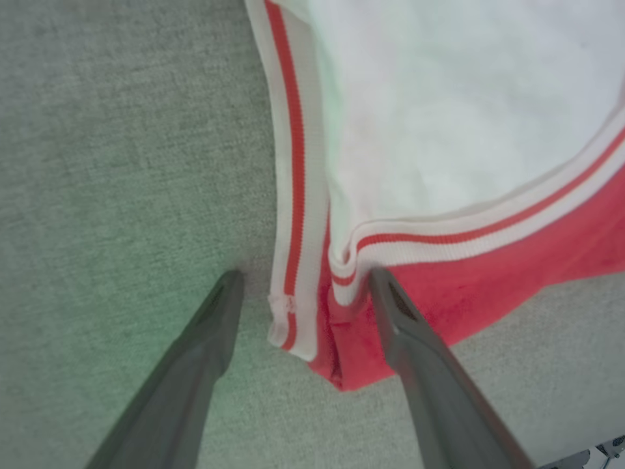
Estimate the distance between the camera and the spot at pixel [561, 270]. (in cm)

Roughly 10.8 cm.

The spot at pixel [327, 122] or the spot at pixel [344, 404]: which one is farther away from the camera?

The spot at pixel [344, 404].

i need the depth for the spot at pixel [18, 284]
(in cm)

Roughly 8.8 cm.

